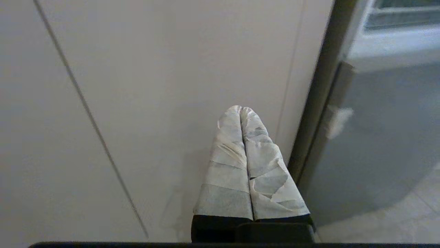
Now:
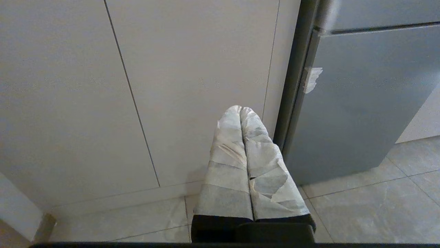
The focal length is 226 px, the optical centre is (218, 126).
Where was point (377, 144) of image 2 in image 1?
[404, 181]
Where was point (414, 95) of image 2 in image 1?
out of view
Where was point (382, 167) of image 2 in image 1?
[406, 201]
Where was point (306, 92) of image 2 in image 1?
[330, 137]
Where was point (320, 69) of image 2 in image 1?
[350, 110]
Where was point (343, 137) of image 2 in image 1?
[368, 178]
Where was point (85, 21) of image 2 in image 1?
[27, 60]
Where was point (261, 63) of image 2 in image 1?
[272, 99]
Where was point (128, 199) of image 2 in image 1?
out of view
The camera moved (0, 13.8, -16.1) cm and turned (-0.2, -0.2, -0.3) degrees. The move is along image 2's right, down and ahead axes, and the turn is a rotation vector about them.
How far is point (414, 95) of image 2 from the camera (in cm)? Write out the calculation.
Match in image 1: out of view, so can't triangulate
Estimated depth ≈ 89.2 cm
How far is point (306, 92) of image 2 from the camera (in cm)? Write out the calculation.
Match in image 1: (330, 137)
Lens distortion: small
With the camera's turn undone = (330, 137) rotated by (0.2, 0.2, 0.3) degrees = (331, 137)
Shift in y = 137 - 92 = 45 px
Pixels from centre = 137 - 126 = 11 px
Depth = (focal length * move down - pixels from centre * move ahead) / shift = (226 * 13.8 - 11 * (-16.1)) / 45 = (3118.8 - (-177.1)) / 45 = 3295.9 / 45 = 73.2 cm
